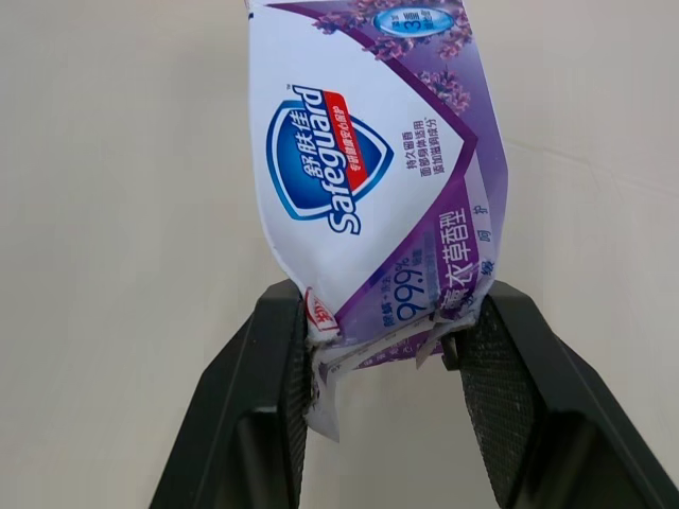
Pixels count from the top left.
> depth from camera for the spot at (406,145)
Approximately 90 mm.
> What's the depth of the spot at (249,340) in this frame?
That's 69 mm.
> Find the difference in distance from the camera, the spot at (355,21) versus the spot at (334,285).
The gap is 26 mm.
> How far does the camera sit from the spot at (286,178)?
Maybe 91 mm.
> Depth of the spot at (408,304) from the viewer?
Somewhere near 78 mm.
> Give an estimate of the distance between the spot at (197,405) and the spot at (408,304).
Estimated: 40 mm.
